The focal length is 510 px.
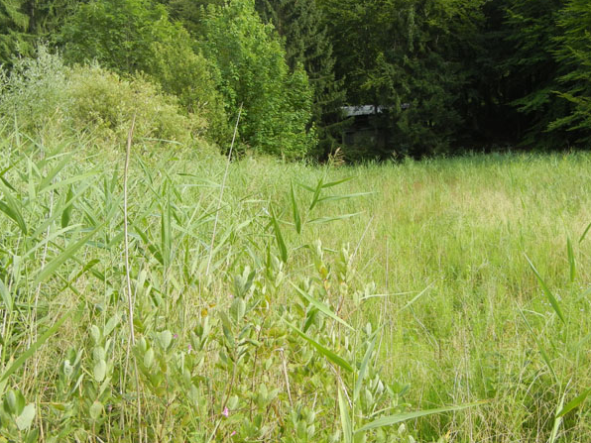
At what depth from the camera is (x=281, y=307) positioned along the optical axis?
1.51 m

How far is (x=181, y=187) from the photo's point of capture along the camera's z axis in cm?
313

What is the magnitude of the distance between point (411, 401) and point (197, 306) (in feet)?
3.10

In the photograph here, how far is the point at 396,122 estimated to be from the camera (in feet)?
88.2

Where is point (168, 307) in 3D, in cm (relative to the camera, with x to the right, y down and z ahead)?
(-36, 24, 148)

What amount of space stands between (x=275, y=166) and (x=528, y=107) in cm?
1848

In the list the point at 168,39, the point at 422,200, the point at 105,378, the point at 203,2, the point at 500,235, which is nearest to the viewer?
the point at 105,378

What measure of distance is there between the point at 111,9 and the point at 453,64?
60.8 feet

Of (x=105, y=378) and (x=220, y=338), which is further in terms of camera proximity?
(x=220, y=338)

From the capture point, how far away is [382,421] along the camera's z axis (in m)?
0.89

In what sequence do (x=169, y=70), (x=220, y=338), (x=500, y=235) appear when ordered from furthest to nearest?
(x=169, y=70)
(x=500, y=235)
(x=220, y=338)

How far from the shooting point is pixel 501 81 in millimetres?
28156

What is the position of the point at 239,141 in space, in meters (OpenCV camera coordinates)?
(-2.44, -3.53, 22.76)

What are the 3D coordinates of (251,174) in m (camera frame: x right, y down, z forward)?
(-0.58, -0.62, 6.82)

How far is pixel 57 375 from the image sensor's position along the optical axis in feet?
5.47

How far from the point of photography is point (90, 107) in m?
11.4

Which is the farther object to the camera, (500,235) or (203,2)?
(203,2)

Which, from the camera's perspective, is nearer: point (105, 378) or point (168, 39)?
point (105, 378)

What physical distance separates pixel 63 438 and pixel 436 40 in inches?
1155

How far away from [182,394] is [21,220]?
2.01ft

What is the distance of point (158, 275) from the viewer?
203 centimetres

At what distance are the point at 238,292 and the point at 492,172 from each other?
9662 mm

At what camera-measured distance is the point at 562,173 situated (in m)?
8.10
